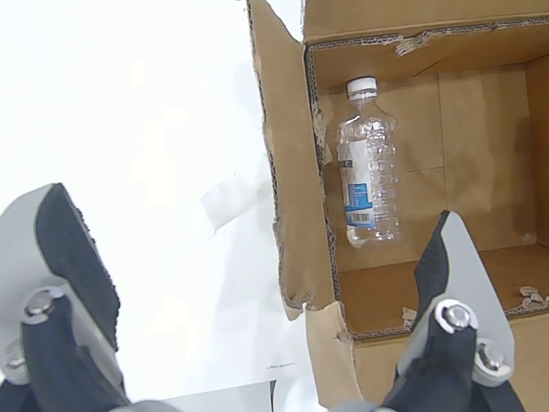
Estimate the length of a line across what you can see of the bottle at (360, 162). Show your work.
Actual size ≈ 5.9 cm
Opposite edges: (338, 163), (395, 162)
Size in pixels = √((395 - 338)² + (163 - 162)²) = 57 px
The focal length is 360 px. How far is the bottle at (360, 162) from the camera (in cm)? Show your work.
Depth = focal length · actual size / size in pixels = 360 · 5.9 / 57 = 37.3 cm
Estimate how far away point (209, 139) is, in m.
0.426
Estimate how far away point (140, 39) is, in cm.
41.5
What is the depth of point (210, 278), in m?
0.440
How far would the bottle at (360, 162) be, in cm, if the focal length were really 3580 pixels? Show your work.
Depth = focal length · actual size / size in pixels = 3580 · 5.9 / 57 = 370.6 cm
